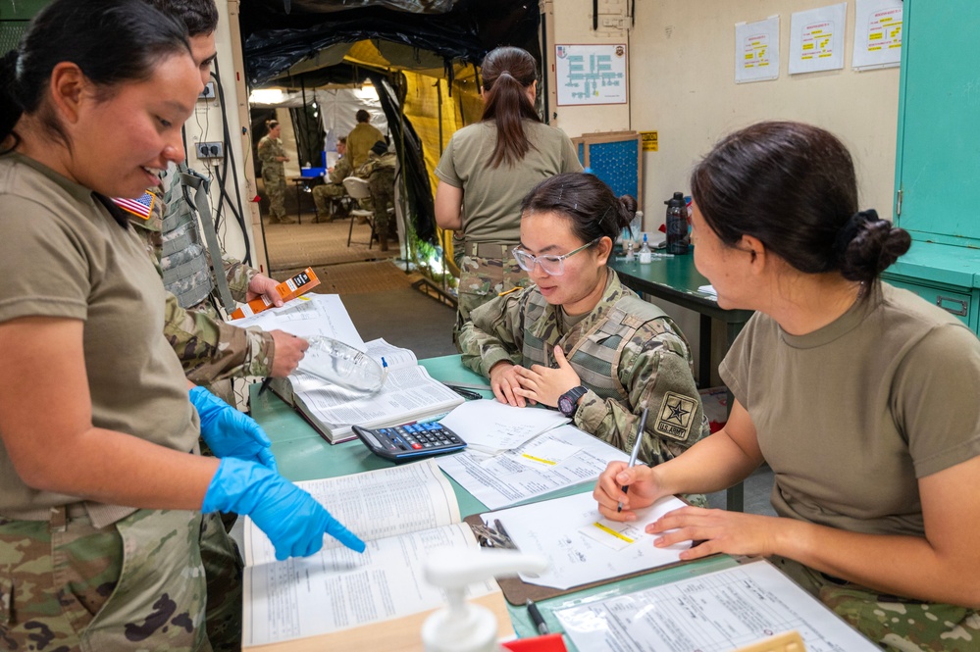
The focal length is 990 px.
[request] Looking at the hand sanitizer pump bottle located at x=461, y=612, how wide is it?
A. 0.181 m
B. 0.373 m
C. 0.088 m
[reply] C
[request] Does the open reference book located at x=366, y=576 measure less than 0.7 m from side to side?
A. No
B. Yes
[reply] B
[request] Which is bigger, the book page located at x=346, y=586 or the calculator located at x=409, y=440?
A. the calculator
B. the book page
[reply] B
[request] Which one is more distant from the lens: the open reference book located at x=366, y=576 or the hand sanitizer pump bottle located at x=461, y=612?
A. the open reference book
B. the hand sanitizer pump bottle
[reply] A
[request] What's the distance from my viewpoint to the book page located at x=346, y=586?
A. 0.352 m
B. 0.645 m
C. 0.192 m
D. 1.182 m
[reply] D
